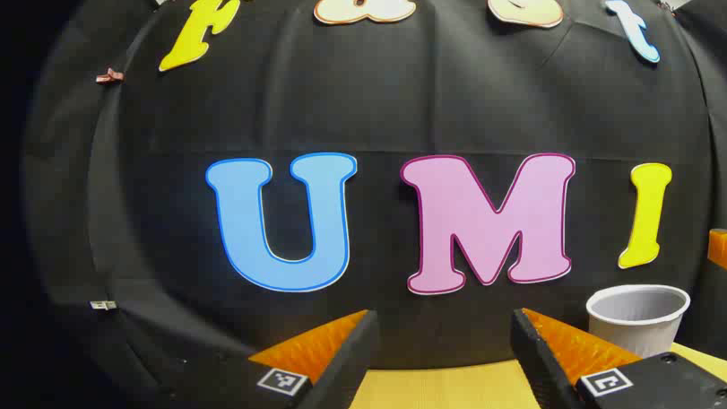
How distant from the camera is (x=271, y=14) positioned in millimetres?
482

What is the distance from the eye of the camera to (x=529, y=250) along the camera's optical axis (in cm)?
45.4

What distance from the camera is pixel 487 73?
1.389ft

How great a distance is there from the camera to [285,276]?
52.4 cm

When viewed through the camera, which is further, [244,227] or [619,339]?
[244,227]

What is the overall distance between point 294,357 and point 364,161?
16.41 inches

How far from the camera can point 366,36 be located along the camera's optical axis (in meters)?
0.46

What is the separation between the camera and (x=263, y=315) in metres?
0.56

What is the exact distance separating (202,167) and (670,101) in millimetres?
1079

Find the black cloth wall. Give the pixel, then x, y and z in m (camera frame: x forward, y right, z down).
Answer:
(424, 107), at (0.449, 0.097, -0.186)

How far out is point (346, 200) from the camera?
49.6cm

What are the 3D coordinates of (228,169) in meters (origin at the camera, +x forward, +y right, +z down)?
(0.525, -0.274, -0.070)

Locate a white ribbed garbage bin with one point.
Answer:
(639, 317)

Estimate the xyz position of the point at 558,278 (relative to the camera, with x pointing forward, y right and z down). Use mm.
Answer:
(459, 377, 180)

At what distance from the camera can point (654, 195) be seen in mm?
384

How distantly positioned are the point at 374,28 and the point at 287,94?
21.7 centimetres

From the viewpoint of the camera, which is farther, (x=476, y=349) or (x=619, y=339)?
(x=476, y=349)

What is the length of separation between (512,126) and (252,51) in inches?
21.82
